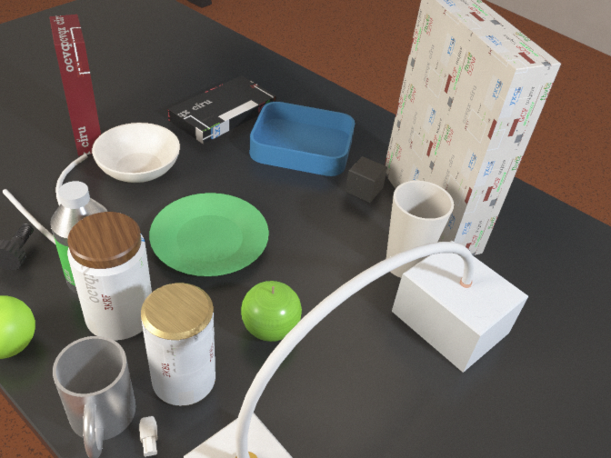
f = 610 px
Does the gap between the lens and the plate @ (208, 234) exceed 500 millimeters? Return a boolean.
true
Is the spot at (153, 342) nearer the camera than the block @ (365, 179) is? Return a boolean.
true
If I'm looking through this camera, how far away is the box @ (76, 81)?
816 millimeters
